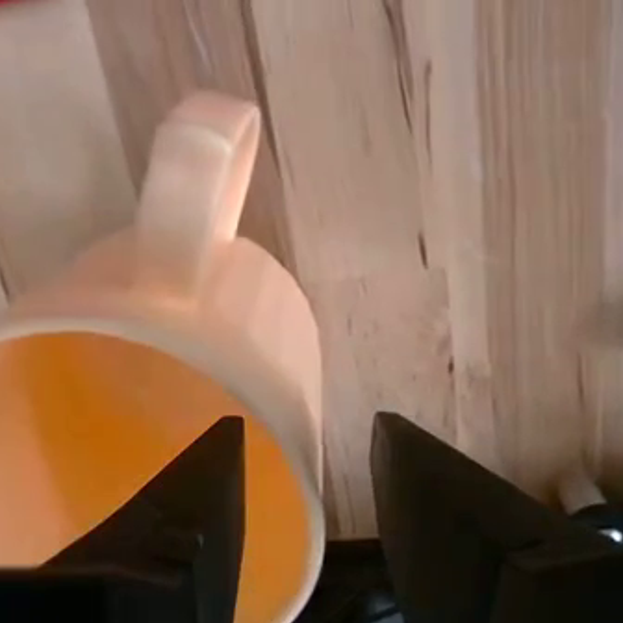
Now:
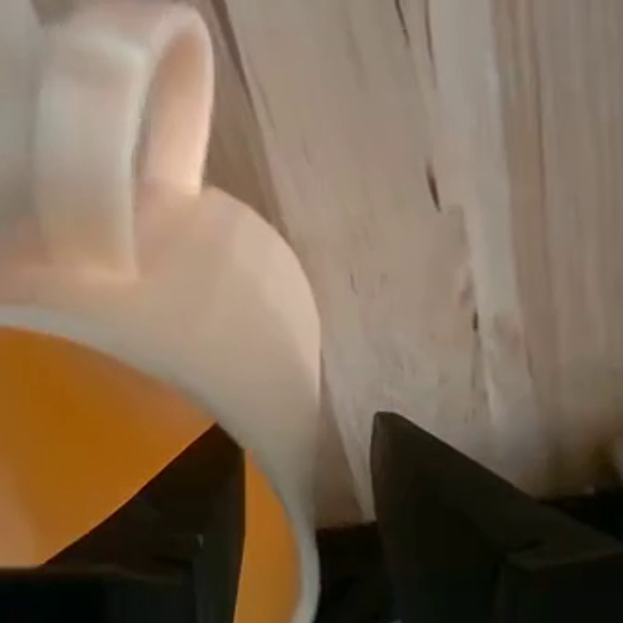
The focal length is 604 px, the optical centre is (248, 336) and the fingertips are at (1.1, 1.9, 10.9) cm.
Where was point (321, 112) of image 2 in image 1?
[336, 185]
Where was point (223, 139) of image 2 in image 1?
[252, 200]
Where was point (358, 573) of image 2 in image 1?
[328, 585]
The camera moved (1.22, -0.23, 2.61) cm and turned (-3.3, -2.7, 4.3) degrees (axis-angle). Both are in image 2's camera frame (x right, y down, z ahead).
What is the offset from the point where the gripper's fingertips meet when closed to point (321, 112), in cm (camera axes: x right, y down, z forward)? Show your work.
Same point in image 1: (336, 185)
Lens distortion: small
With the camera's turn undone = (336, 185) rotated by (3.3, 2.7, -4.3) degrees = (354, 139)
Shift in x = 354 - 321 = 33 px
Pixels from centre = 354 - 248 = 106 px
Depth = (focal length * move right - pixels from centre * move ahead) / shift = (604 * 1.22 - 106 * 2.61) / 33 = (736.88 - 276.66) / 33 = 460.22 / 33 = 13.9 cm
Right of the camera = (x - centre x) * depth / focal length = (321 - 248) * 13.9 / 604 = 1.7 cm
Down from the camera = (y - centre y) * depth / focal length = (112 - 336) * 13.9 / 604 = -5.2 cm
From the fingertips = (right, down, depth) - fingertips = (1.7, -5.2, 13.9) - (1.1, 1.9, 10.9) = (0.6, -7.1, 3.0) cm
Between the fingers? no
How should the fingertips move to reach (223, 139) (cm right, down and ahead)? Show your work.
Same point in image 1: (252, 200)
Lens distortion: small
With the camera's turn undone = (252, 200) rotated by (3.3, 2.7, -4.3) degrees = (269, 162)
Shift in x = 269 - 223 = 46 px
Pixels from centre = 269 - 248 = 21 px
Depth = (focal length * move right - pixels from centre * move ahead) / shift = (604 * 1.22 - 21 * 2.61) / 46 = (736.88 - 54.81) / 46 = 682.07 / 46 = 14.8 cm
Right of the camera = (x - centre x) * depth / focal length = (223 - 248) * 14.8 / 604 = -0.6 cm
Down from the camera = (y - centre y) * depth / focal length = (139 - 336) * 14.8 / 604 = -4.8 cm
From the fingertips = (right, down, depth) - fingertips = (-0.6, -4.8, 14.8) - (1.1, 1.9, 10.9) = (-1.7, -6.7, 3.9) cm
Between the fingers? no
